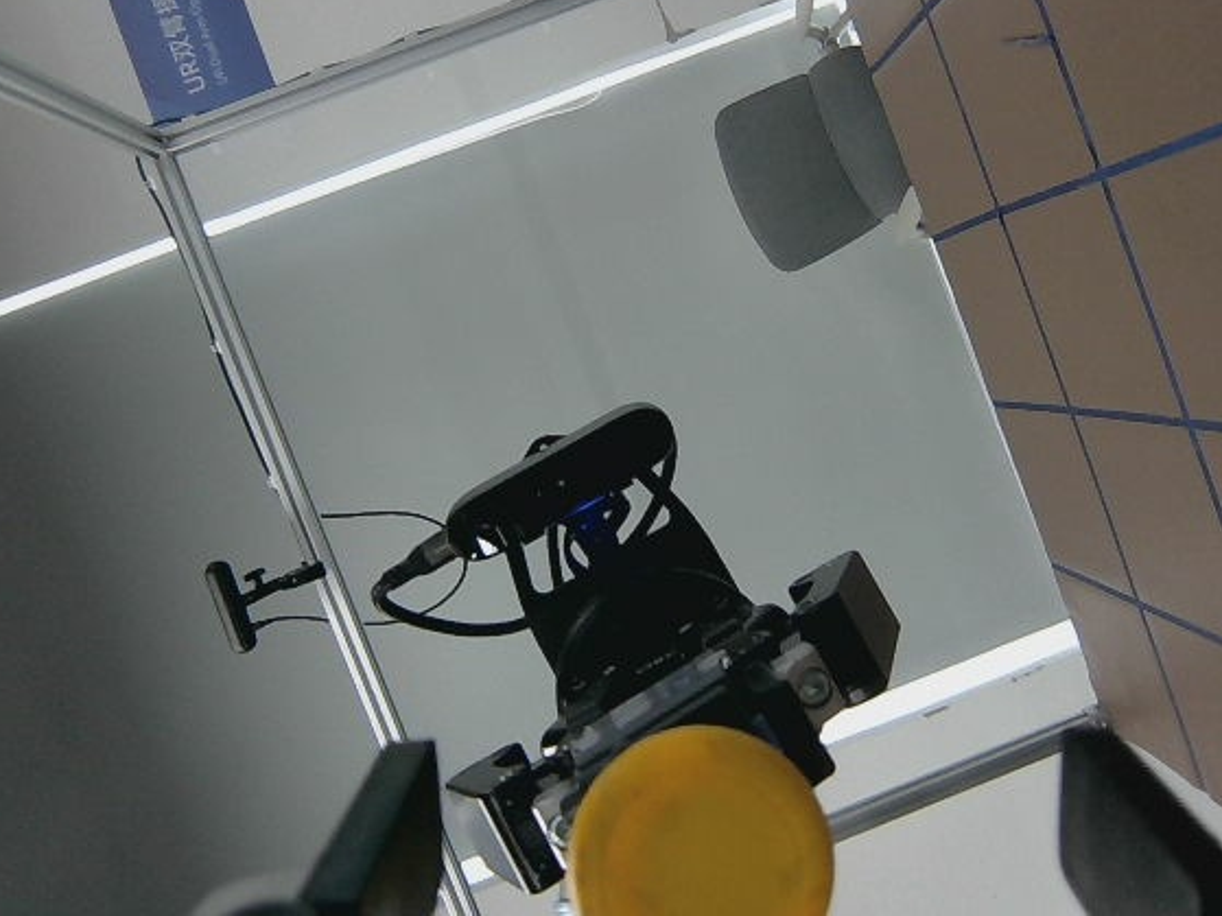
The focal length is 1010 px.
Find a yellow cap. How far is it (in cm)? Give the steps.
Position in the image: (700, 823)
Edges: (576, 820), (825, 820)
Size in pixels = 825 - 576 = 249 px
Physical size ≈ 4.8 cm
Depth = focal length * physical size / size in pixels = 1010 * 4.8 / 249 = 19.5 cm
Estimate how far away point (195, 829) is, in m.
2.218
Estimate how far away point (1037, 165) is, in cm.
101.4
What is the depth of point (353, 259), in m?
2.032
